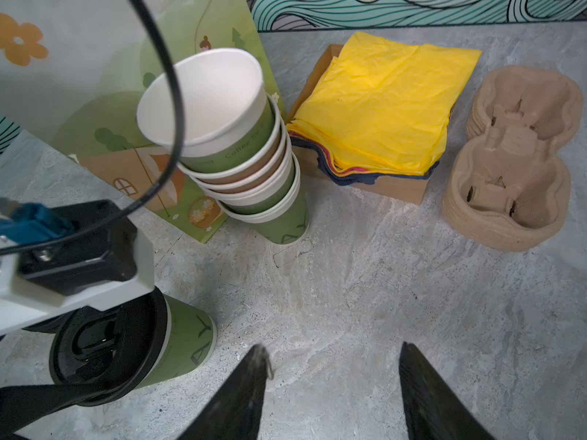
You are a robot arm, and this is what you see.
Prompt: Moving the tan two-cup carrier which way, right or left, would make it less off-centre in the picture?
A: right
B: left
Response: B: left

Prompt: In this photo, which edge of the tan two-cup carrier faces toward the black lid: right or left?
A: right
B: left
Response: B: left

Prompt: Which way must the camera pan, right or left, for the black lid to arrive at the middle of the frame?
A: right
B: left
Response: B: left

